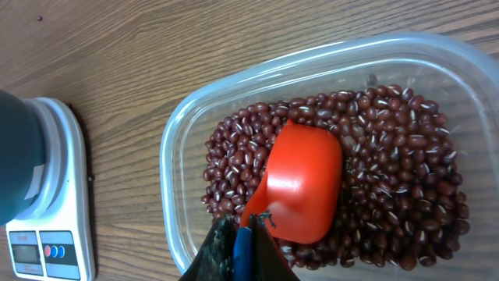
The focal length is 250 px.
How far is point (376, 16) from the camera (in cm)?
16.6
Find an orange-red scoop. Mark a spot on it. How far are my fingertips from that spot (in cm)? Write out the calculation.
Where the fingertips would meet: at (246, 232), depth: about 9.5 cm
Orange-red scoop: at (299, 187), depth: about 12.6 cm
Ahead = object depth - fingertip depth = 12.6 - 9.5 = 3.1 cm
Right of the fingertips: about 2.6 cm
Down from the fingertips: about -1.1 cm
Total distance = sqrt(ahead^2 + right^2 + down^2) = sqrt(3.1^2 + 2.6^2 + (-1.1)^2) = 4.2 cm
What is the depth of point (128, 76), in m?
0.27
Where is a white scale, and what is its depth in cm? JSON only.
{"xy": [49, 239], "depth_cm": 28.9}
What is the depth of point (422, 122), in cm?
12.2
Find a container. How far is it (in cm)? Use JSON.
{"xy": [429, 62], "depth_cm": 9.6}
